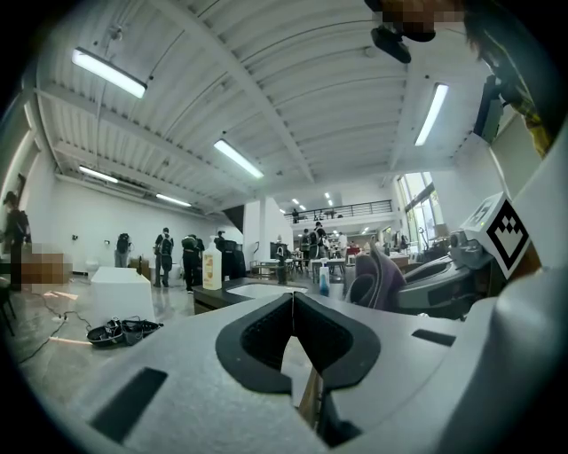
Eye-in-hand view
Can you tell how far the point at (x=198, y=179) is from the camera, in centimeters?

About 318.6 cm

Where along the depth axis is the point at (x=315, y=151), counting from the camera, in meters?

About 2.465 m

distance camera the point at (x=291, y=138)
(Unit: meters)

About 1.997 m

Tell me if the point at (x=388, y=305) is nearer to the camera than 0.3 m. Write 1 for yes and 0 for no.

1

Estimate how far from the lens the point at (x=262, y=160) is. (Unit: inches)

About 108.2 in

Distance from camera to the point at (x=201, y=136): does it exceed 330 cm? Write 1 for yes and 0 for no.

0

